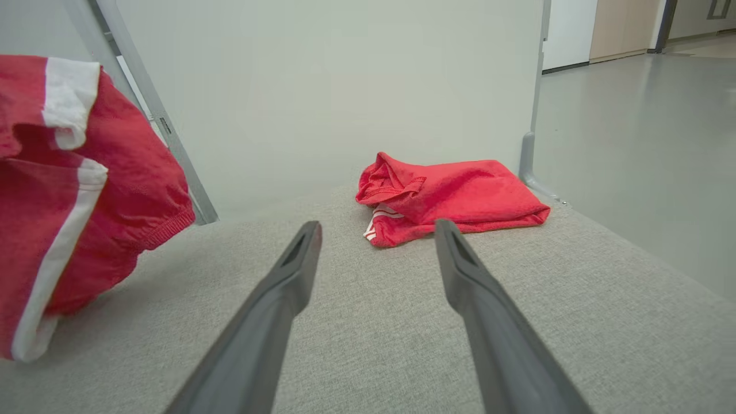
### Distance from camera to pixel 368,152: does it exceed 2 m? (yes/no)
no

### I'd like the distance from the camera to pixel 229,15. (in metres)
~0.560 m

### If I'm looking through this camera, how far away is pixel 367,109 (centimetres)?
~71.8 cm

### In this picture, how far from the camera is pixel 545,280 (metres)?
~0.243 m

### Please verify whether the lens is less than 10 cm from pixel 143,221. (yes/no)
no

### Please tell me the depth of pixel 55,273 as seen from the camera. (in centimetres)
~21.3 cm

